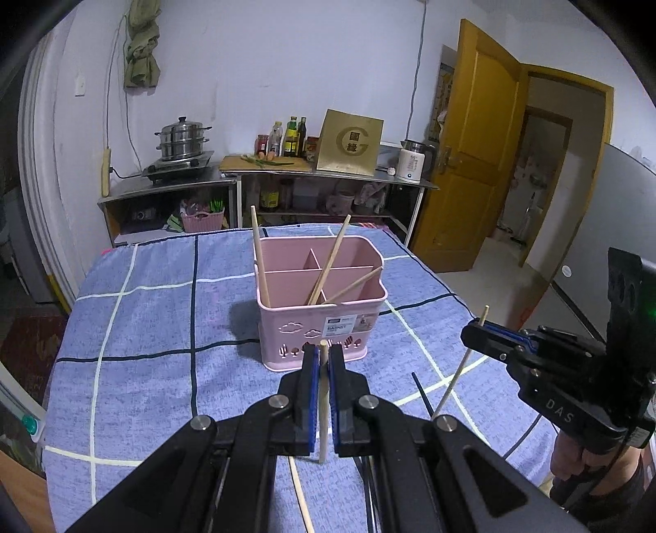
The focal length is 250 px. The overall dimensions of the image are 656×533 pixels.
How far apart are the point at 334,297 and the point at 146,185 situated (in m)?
1.167

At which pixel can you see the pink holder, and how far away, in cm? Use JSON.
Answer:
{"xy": [324, 316], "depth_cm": 27.3}

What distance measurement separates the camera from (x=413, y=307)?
44.2 centimetres

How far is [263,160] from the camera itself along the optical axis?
1069 millimetres

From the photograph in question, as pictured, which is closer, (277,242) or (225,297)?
(277,242)

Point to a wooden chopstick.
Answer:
[323, 402]

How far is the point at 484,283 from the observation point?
1.926 m

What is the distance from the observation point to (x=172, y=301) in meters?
0.372

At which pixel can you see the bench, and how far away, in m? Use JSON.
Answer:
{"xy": [144, 328], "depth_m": 0.316}

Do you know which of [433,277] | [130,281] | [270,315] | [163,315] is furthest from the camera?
[433,277]

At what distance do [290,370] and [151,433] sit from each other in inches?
7.89

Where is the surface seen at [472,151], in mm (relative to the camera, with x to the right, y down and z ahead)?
(968, -893, 1278)

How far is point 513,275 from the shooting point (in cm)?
217.3

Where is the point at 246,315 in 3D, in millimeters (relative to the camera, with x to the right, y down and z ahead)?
(-123, 44, 377)

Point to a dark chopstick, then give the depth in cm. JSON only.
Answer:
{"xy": [422, 394], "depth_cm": 30.2}

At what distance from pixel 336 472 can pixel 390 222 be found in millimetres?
1646

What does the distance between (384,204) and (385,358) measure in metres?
1.512

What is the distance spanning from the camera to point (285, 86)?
1135 mm

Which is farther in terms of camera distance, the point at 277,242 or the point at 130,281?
the point at 130,281

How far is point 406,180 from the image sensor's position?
49.01 inches

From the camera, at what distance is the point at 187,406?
242mm
